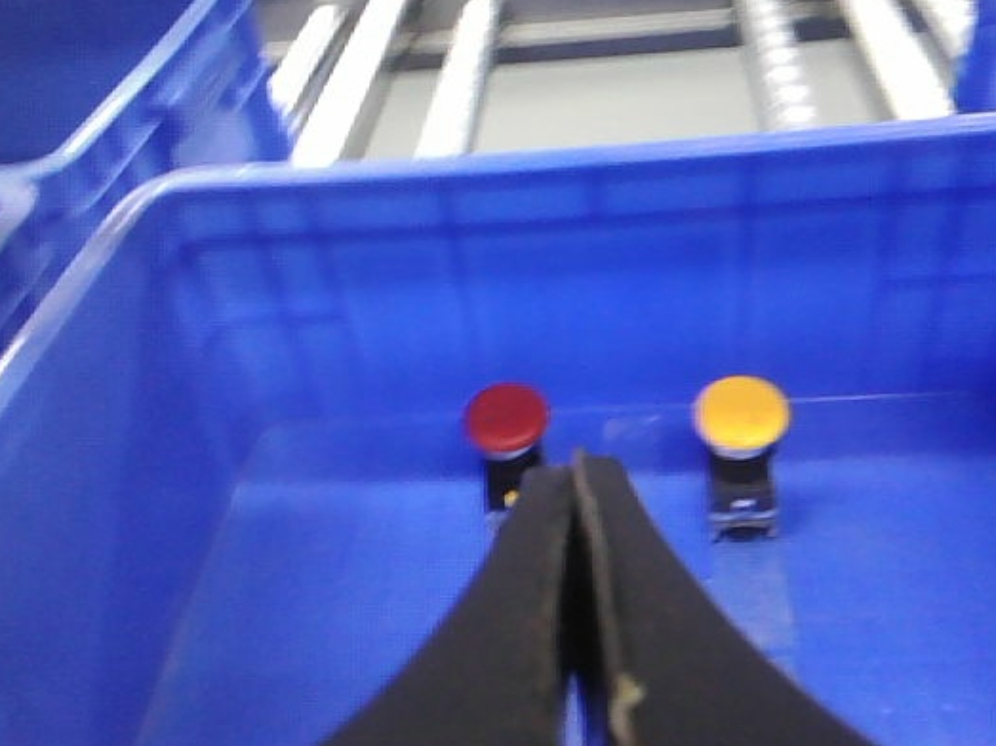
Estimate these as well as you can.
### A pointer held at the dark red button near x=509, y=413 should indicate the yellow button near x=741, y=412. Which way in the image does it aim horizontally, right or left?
Right.

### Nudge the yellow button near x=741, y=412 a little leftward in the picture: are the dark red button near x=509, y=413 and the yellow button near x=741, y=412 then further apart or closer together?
Closer together.

